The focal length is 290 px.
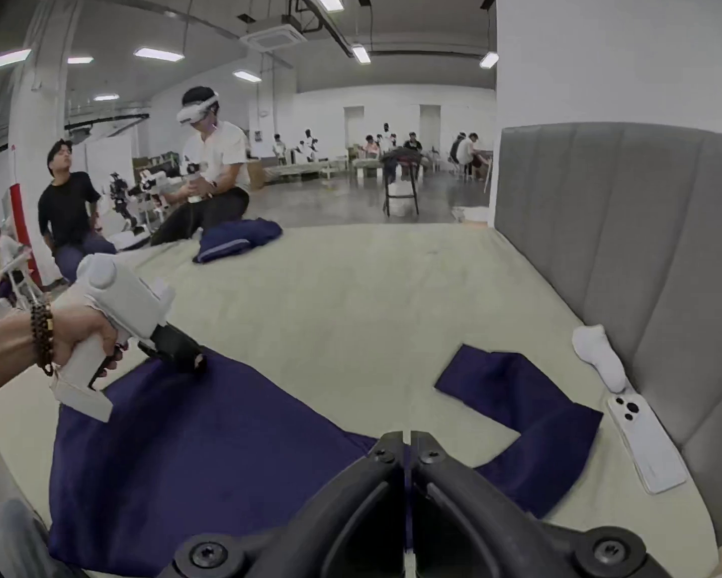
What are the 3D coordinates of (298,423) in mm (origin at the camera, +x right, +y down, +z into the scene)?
(-77, 153, 306)

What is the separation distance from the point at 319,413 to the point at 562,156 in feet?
2.17

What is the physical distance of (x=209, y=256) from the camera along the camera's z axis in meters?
0.86

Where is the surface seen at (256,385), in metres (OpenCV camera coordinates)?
(-0.145, 0.127, 0.361)

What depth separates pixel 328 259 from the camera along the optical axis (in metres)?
0.77

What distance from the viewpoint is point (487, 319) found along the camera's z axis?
0.47 meters

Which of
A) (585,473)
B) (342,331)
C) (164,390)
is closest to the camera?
(585,473)

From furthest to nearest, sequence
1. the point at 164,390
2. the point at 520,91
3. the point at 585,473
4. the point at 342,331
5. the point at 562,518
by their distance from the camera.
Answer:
the point at 520,91 → the point at 342,331 → the point at 164,390 → the point at 585,473 → the point at 562,518

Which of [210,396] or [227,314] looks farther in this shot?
[227,314]

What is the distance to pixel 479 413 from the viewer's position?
11.81 inches

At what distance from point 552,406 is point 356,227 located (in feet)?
2.95

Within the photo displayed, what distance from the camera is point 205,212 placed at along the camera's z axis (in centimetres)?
137.0

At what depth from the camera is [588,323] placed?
408 mm

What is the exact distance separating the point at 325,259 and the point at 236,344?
1.212ft

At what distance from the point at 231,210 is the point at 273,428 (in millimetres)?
1380

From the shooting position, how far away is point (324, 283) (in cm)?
64.4

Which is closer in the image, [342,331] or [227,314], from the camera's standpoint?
[342,331]

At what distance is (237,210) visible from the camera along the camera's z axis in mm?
1460

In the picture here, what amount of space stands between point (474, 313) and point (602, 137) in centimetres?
40.9

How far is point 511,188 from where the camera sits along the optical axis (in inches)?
30.79

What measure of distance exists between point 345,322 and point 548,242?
0.49 m

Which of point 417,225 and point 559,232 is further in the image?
point 417,225

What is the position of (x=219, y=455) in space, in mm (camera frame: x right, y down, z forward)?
(-151, 162, 238)
